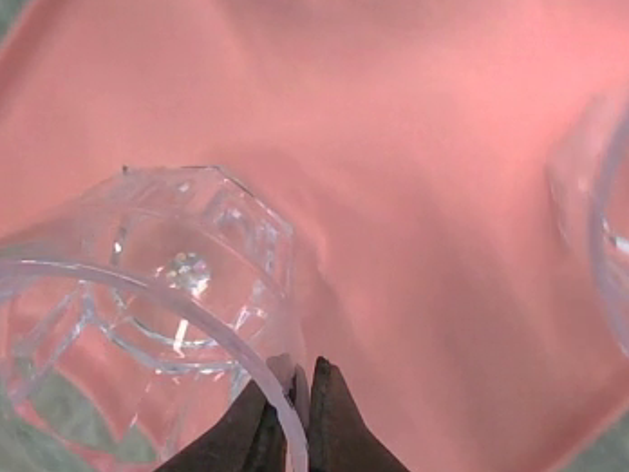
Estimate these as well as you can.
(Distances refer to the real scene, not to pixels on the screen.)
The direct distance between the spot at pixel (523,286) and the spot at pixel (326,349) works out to 7 cm.
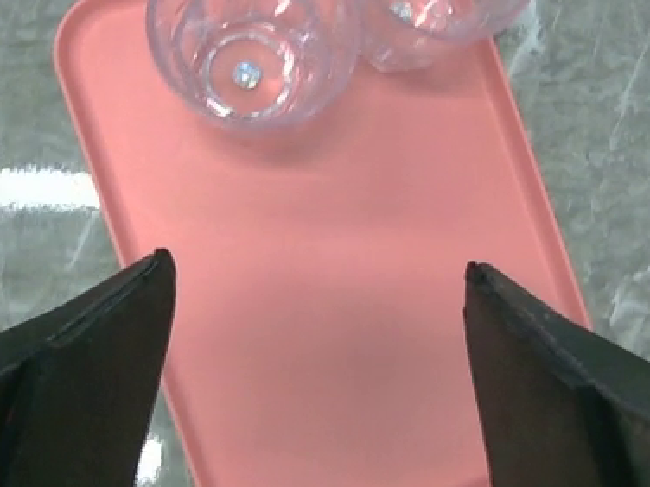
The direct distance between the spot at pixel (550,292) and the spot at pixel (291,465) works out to 17 cm.
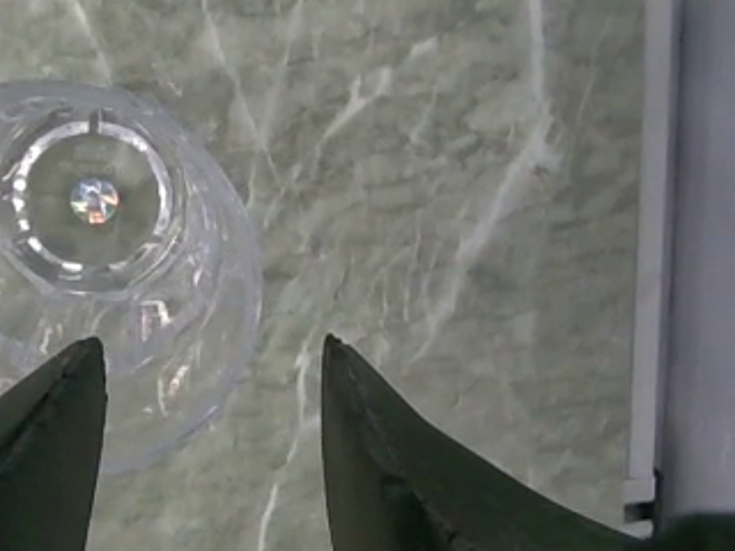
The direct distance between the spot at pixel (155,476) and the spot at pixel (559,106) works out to 17 cm.
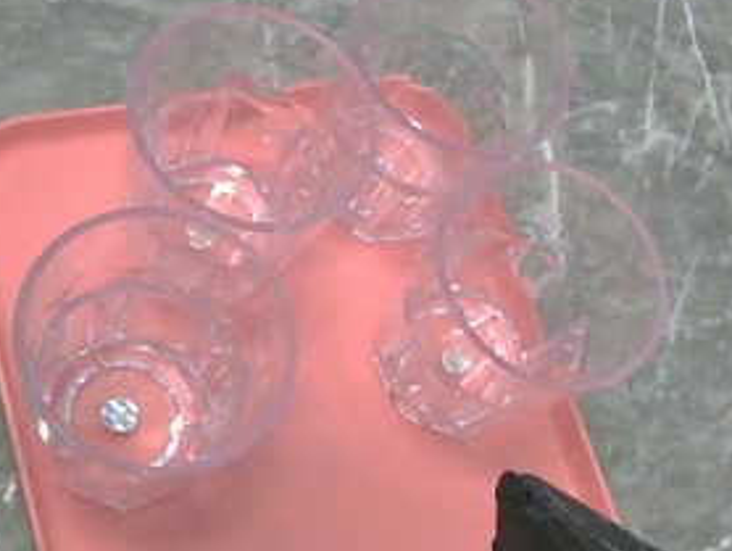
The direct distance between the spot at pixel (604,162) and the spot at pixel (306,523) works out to 23 cm.
